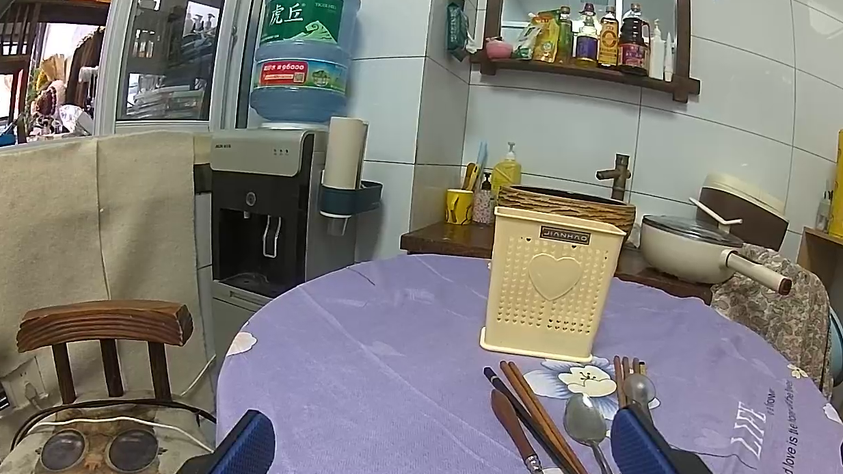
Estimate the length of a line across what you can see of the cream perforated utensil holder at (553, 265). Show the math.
Physical span ≈ 12.9 cm
Opposite edges: (491, 278), (607, 293)
Apparent span = √((607 − 491)² + (293 − 278)²) = 117 px
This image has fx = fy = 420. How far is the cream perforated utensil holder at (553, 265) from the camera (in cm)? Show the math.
Depth = focal length × physical span ÷ apparent span = 420 × 12.9 ÷ 117 = 46.3 cm
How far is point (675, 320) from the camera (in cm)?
58.0
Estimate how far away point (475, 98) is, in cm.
135.8
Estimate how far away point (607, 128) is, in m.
1.240
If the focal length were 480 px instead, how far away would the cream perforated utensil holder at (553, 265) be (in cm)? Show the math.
Depth = focal length × physical span ÷ apparent span = 480 × 12.9 ÷ 117 = 52.9 cm
